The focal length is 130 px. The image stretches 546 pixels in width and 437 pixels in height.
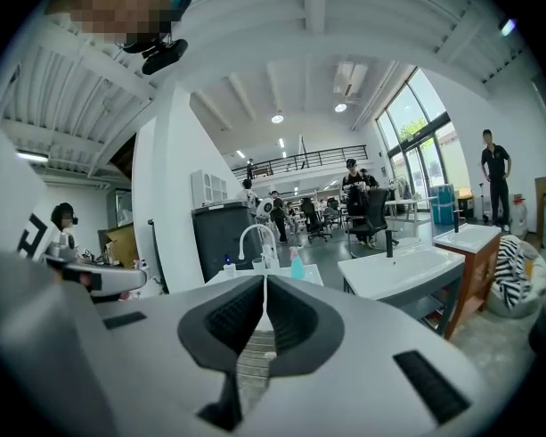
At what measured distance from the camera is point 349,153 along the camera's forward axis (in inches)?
216.58

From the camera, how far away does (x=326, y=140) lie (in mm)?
5595

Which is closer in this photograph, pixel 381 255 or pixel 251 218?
pixel 381 255

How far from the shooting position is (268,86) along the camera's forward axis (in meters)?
3.932

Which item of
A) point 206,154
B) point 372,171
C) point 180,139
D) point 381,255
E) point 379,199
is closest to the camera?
point 381,255

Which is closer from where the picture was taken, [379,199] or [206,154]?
[379,199]

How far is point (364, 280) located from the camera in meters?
0.576

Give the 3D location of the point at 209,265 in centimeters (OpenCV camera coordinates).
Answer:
(-56.1, 42.3, 110.3)

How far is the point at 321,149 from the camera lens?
575.5 cm

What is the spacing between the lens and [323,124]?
535.5 cm

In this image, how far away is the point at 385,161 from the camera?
14.287 ft

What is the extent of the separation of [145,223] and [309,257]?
2.519 metres

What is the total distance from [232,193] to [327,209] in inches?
114.42

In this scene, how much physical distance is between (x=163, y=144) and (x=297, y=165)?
19.305ft

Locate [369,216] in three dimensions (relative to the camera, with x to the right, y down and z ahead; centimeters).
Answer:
(130.5, -1.8, 160.8)

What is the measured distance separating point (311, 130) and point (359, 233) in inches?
228.10

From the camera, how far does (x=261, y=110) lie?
5122mm

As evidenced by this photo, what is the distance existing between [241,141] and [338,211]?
5.268 metres

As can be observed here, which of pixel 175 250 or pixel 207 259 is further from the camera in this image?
pixel 207 259

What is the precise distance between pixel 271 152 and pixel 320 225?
15.886 feet

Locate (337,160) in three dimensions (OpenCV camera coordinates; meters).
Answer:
(3.044, -2.684, 5.690)

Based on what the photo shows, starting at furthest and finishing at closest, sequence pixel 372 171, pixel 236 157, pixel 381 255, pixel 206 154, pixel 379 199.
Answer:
pixel 236 157 > pixel 372 171 > pixel 206 154 > pixel 379 199 > pixel 381 255

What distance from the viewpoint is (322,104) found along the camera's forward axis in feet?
15.109
